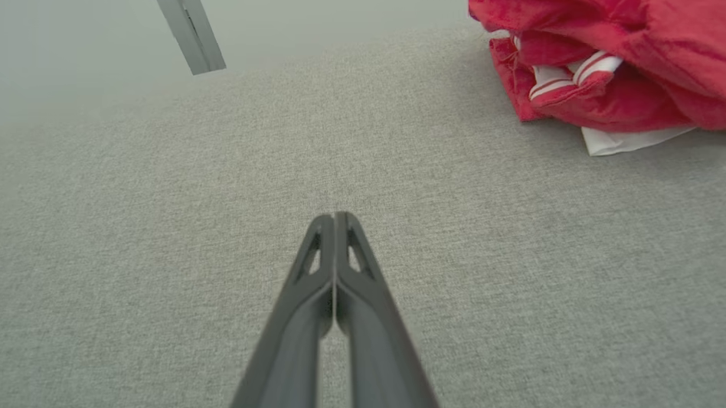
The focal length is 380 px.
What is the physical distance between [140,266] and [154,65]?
0.666 m

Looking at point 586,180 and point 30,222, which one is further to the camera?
point 30,222

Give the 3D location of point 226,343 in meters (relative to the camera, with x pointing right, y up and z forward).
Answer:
(-0.063, -0.065, 0.172)

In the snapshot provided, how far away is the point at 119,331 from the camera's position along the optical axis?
0.180 meters

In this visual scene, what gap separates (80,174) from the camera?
0.279 meters

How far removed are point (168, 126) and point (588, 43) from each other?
0.307 meters

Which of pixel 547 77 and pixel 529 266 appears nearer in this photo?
pixel 529 266

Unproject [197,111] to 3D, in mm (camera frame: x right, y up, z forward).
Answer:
(-149, 84, 328)

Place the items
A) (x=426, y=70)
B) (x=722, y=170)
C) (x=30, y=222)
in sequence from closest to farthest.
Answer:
(x=722, y=170), (x=30, y=222), (x=426, y=70)

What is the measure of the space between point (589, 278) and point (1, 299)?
318 mm

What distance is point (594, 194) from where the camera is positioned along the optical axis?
208 mm

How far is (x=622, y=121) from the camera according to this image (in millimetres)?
212

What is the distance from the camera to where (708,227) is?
0.190m

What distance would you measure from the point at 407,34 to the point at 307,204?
0.852 ft

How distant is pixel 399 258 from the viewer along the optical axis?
0.633ft

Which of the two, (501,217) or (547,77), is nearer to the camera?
(501,217)

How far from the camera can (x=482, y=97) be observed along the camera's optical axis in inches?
10.99

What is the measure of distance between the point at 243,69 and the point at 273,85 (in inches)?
3.24

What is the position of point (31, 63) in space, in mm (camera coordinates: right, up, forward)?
(-660, 281, 666)

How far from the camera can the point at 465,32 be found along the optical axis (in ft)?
1.221

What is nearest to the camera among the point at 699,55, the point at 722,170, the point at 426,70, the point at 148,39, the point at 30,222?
the point at 699,55

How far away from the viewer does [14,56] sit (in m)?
0.651

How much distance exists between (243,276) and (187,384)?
5.5 centimetres
